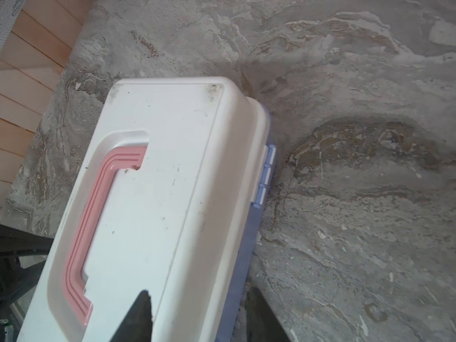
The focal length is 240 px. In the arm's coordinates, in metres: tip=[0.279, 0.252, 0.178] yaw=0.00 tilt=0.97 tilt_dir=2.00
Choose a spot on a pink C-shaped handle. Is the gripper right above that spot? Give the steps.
Pink C-shaped handle: pixel (125, 157)
Going straight down, the gripper lands at: (283, 282)
Gap right in the image ≈ -0.090 m
Gap up in the image ≈ 0.093 m
Image right, in the arm's axes = (cos(yaw), sin(yaw)) = (cos(0.00), sin(0.00)) = (1.000, 0.000)
Image up, in the arm's axes = (-sin(yaw), cos(yaw)) = (0.000, 1.000)
Move = gap right × image right + gap up × image up = -0.090 × (1.000, 0.000) + 0.093 × (0.000, 1.000) = (-0.090, 0.093) m
New position = tip + move = (0.279, 0.252) + (-0.090, 0.093) = (0.189, 0.345) m
Distance to move = √((-0.090)² + 0.093²) = 0.129 m
Lined up (within 0.02 m)? 0.129 ≥ 0.02, so no
